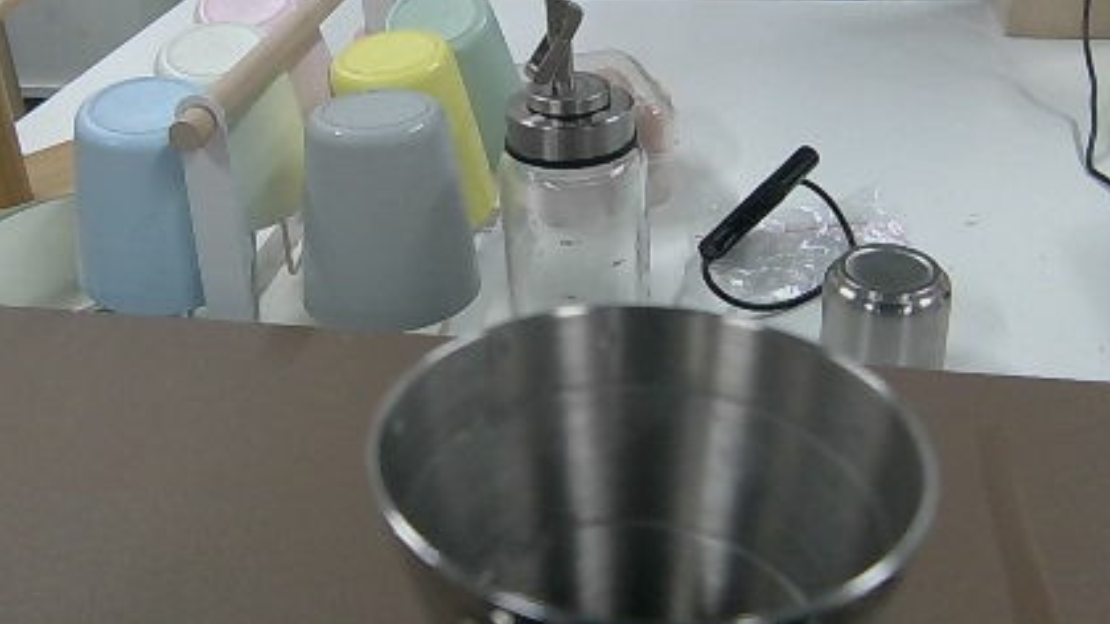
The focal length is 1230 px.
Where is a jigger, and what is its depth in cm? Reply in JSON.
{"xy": [659, 511], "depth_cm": 21.4}
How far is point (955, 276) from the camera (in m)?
0.653
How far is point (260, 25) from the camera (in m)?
0.598
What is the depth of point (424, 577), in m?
0.175
